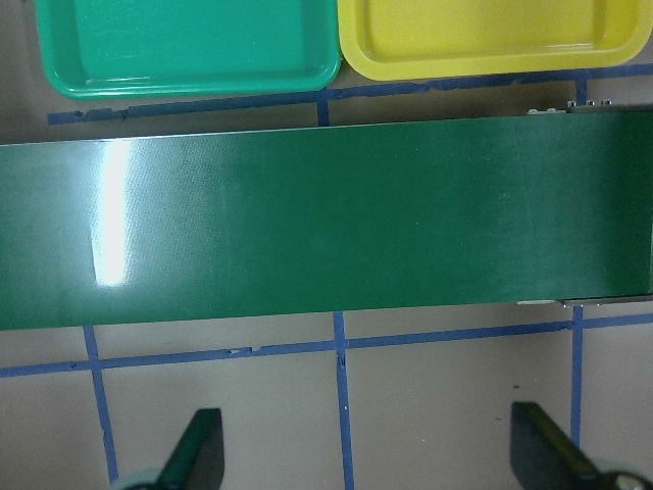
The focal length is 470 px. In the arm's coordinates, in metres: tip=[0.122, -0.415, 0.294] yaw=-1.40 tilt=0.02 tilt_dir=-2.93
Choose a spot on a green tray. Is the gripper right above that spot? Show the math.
Green tray: pixel (105, 48)
Where the gripper would land: (344, 284)
Error right in the picture ≈ -0.206 m
Error up in the picture ≈ 0.203 m
Picture right, in the arm's axes = (cos(yaw), sin(yaw)) = (cos(-1.40), sin(-1.40)) = (0.170, -0.985)
Picture up, in the arm's axes = (-sin(yaw), cos(yaw)) = (0.985, 0.170)
Move = error right * picture right + error up * picture up = -0.206 * (0.170, -0.985) + 0.203 * (0.985, 0.170) = (0.165, 0.237) m
Goal = tip + move = (0.122, -0.415) + (0.165, 0.237) = (0.287, -0.178) m
Length of the move = sqrt(0.165^2 + 0.237^2) = 0.289 m
Lined up (within 0.02 m)? 0.289 >= 0.02, so no
